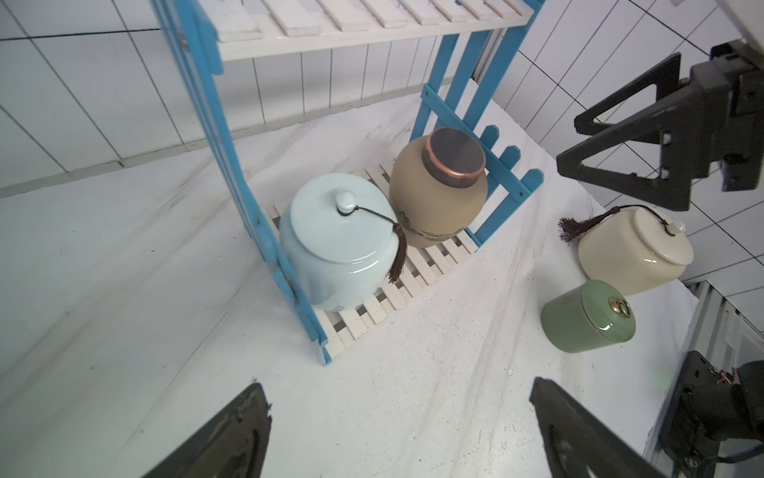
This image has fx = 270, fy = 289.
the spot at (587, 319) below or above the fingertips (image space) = above
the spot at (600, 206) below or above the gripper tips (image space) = above
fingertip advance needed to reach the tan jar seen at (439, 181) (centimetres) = 22.8
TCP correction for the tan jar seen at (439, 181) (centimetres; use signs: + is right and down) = [+5.0, -0.8]
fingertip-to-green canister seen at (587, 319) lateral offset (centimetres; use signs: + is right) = +25.0
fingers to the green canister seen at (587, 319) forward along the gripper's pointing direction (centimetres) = 20.3
